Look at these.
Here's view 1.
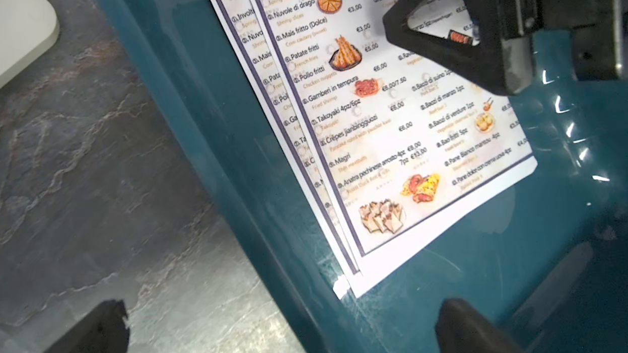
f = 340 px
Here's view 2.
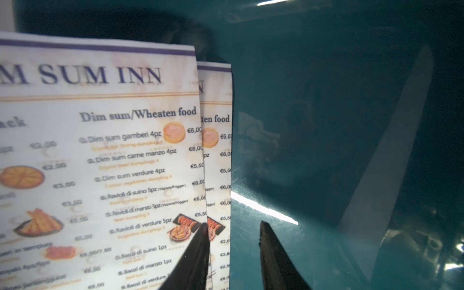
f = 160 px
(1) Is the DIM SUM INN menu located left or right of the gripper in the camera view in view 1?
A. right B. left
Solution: A. right
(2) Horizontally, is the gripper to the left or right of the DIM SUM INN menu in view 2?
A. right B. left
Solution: A. right
